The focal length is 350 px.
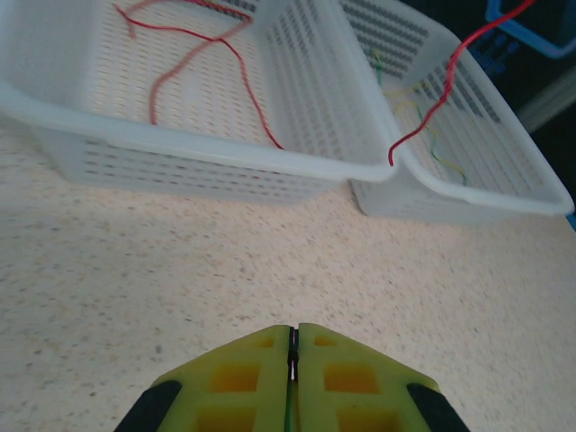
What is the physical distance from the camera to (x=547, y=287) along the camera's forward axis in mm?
474

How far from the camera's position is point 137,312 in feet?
0.75

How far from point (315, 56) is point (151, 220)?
23.8 cm

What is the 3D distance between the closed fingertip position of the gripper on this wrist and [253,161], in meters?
0.12

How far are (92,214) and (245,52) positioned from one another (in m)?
0.28

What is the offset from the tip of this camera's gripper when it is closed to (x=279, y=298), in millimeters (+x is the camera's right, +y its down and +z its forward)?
(-8, 32, 187)

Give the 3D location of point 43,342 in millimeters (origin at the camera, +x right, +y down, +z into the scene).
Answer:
(-139, 72, 197)

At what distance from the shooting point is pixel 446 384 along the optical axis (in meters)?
0.31

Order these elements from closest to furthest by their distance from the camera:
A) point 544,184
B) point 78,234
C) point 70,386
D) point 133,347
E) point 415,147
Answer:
point 70,386
point 133,347
point 78,234
point 544,184
point 415,147

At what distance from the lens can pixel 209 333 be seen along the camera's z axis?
241 millimetres

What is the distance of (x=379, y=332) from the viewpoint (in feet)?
1.01

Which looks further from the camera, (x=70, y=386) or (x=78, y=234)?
(x=78, y=234)

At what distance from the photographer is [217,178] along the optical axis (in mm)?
247

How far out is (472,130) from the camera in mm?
487

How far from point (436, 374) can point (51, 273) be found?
31.3cm

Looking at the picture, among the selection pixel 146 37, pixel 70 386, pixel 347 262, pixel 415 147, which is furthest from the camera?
pixel 415 147

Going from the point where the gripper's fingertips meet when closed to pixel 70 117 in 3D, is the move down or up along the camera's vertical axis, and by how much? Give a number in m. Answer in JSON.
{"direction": "up", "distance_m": 0.079}

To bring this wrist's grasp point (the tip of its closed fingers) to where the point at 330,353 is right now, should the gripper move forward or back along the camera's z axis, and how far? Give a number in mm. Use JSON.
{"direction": "back", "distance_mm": 19}

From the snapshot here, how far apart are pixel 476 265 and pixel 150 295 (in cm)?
37.5

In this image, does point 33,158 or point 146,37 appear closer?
point 33,158

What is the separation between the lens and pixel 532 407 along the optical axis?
0.34 m

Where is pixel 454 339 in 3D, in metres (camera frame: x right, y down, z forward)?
(0.164, 0.123, 0.343)

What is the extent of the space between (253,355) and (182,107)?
12.10 inches

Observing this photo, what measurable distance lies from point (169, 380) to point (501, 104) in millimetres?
537

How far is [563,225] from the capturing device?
2.002ft

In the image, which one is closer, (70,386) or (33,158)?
(70,386)

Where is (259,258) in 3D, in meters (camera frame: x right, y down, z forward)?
(-0.023, 0.036, 0.292)
